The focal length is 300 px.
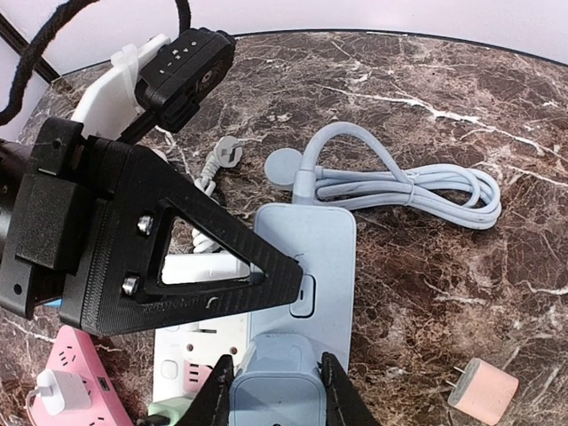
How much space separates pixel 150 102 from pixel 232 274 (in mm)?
157

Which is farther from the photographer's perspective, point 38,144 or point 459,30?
point 459,30

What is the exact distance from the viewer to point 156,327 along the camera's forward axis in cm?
9.4

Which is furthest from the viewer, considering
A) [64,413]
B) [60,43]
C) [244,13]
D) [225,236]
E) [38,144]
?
[60,43]

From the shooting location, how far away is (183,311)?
0.325ft

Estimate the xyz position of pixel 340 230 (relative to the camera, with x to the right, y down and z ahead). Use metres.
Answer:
(0.027, 0.007, 0.125)

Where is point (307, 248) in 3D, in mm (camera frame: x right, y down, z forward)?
(13, 14, 124)

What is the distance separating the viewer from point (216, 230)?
0.106 m

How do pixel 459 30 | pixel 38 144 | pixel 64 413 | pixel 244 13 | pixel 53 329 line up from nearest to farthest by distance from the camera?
pixel 38 144 < pixel 64 413 < pixel 53 329 < pixel 459 30 < pixel 244 13

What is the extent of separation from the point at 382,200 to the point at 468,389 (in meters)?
0.165

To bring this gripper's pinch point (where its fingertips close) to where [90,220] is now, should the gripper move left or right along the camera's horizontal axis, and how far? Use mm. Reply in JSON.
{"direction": "left", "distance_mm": 61}

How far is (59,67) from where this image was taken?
580mm

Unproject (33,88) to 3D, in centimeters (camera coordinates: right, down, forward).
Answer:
(-63.3, -32.7, 57.0)

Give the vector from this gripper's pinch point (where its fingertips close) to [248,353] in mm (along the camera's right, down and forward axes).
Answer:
(-10, -4, 2)

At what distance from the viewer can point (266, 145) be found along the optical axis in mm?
321

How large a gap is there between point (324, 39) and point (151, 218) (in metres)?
0.383

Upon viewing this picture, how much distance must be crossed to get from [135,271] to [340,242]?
8.0 cm

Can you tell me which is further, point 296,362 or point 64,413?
point 64,413

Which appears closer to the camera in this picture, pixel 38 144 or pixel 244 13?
pixel 38 144

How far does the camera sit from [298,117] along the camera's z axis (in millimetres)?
326

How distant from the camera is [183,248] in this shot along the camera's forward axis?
297 mm

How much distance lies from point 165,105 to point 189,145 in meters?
0.238

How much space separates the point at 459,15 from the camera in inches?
12.19

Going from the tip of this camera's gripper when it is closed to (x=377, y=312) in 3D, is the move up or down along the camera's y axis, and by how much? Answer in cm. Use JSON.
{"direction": "down", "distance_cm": 2.9}

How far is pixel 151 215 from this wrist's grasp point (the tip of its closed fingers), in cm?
6.7

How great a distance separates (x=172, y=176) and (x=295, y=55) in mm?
342

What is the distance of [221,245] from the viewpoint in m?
0.113
